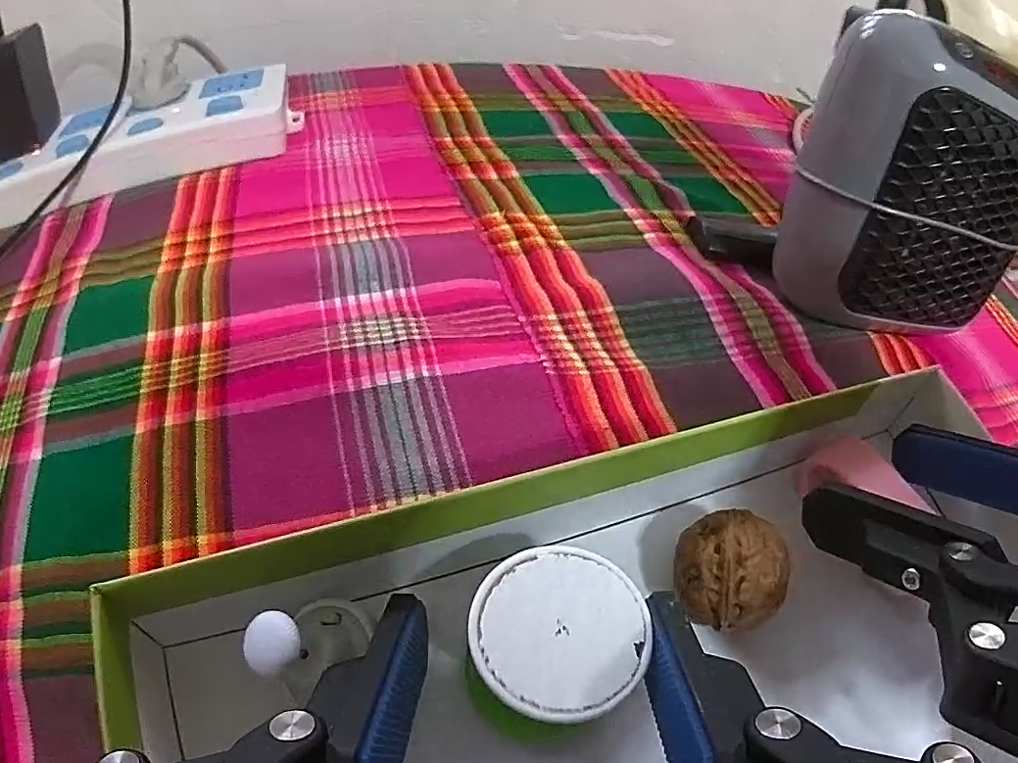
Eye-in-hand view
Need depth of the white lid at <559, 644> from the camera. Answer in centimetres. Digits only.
10.3
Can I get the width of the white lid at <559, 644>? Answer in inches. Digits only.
1.3
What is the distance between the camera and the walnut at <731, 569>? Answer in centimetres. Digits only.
12.7
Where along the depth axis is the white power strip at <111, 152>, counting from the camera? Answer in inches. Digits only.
8.0
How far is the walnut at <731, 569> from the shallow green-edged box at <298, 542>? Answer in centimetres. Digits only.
9.1
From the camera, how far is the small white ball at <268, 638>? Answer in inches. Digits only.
4.1
